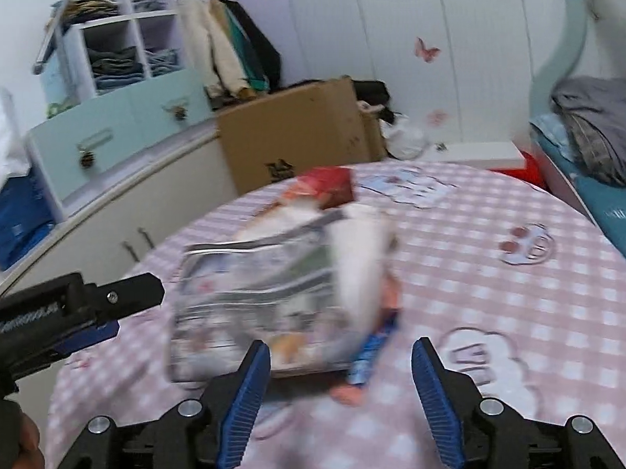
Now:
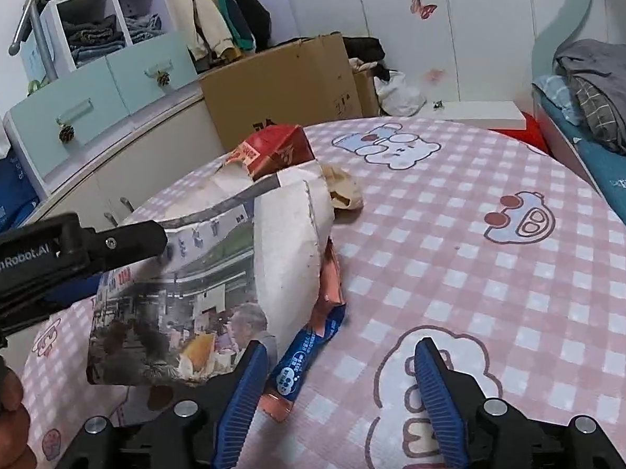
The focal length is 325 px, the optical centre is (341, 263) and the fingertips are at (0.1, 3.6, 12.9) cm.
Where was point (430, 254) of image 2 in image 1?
[458, 275]
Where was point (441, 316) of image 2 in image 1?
[473, 320]
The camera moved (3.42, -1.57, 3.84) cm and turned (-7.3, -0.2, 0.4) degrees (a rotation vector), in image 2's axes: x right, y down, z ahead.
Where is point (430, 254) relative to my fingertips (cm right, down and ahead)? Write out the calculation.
Same point in image 1: (458, 275)
Lens distortion: too large to triangulate
Depth by eye: about 18.9 cm
Right of the camera = (x - centre x) * depth / focal length = (430 - 341) * 18.9 / 325 = 5.2 cm
Down from the camera = (y - centre y) * depth / focal length = (254 - 263) * 18.9 / 325 = -0.5 cm
Offset = (right, down, depth) - fingertips = (5.2, -0.5, 18.9) - (0.1, 3.6, 12.9) = (5.1, -4.1, 6.0) cm
Between the fingers? no
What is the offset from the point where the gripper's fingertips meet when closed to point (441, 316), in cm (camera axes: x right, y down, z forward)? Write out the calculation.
Same point in image 1: (473, 320)
Lens distortion: small
Corrected for the turn = (473, 320) rotated by (7.3, 0.2, -0.4) degrees = (473, 277)
Disparity in y = 277 - 316 = -39 px
Pixels from centre = 277 - 263 = 14 px
Depth = (focal length * move down - pixels from centre * move ahead) / disparity = (325 * (-1.57) - 14 * 3.84) / (-39) = (-510.25 - 53.76) / (-39) = -564.01 / (-39) = 14.5 cm
Right of the camera: about 4.7 cm
Down from the camera: about 2.5 cm
Offset = (right, down, depth) - fingertips = (4.7, 2.5, 14.5) - (0.1, 3.6, 12.9) = (4.6, -1.1, 1.6) cm
Between the fingers? no
